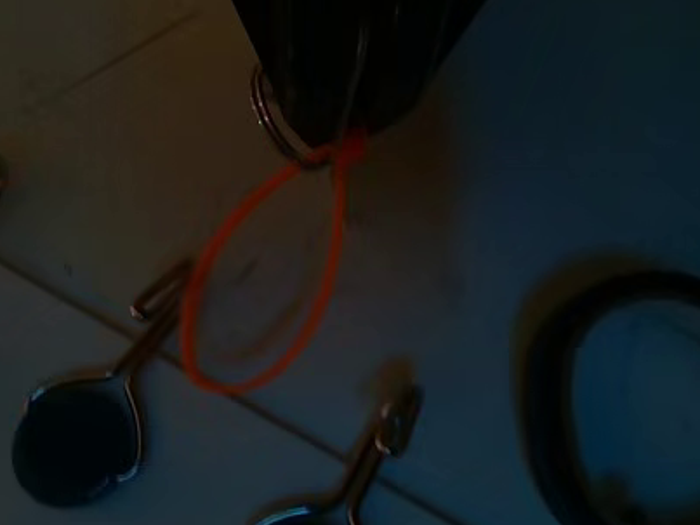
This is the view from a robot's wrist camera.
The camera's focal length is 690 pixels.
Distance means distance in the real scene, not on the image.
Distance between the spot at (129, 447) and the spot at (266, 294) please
3.4 cm
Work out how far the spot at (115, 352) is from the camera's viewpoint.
11.8 cm
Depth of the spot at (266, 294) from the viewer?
12.3 cm
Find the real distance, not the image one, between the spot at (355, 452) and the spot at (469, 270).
3.8 cm
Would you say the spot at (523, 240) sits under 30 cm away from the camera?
yes
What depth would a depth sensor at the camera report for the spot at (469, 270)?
12.7 cm
